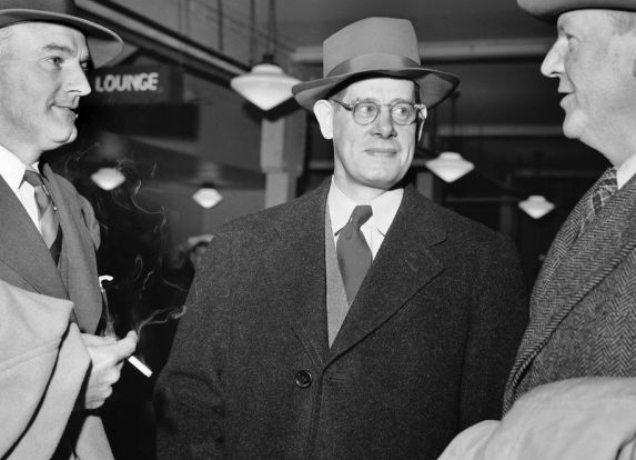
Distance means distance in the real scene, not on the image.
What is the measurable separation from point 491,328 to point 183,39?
21.3 feet

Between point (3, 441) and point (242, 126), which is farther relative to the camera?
point (242, 126)

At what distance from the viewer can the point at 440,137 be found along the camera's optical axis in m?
18.3

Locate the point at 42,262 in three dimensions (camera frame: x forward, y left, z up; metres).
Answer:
(1.94, 0.64, -0.08)

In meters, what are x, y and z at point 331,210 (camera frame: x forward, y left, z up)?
(2.61, -0.04, 0.06)

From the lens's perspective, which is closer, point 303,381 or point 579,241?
point 579,241

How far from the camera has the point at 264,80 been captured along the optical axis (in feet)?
24.9

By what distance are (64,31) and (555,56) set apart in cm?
121

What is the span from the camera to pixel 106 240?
9.06ft

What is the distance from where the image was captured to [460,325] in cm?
237

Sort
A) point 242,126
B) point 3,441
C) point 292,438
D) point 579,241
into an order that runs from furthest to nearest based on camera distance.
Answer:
point 242,126
point 292,438
point 579,241
point 3,441

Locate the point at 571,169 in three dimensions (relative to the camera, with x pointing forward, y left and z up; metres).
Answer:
(25.02, -7.50, 1.80)

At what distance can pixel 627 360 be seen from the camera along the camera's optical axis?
1.62 meters

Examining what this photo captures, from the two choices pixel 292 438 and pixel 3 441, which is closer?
pixel 3 441

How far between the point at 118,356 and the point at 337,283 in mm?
910

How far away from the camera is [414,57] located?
266 centimetres

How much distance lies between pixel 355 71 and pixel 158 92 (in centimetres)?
437

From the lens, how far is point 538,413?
4.75 ft

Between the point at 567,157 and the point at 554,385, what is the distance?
2205cm

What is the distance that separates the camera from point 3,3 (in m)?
2.04

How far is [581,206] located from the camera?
79.8 inches

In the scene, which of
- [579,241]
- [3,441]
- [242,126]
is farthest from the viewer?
[242,126]

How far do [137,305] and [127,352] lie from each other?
2002mm
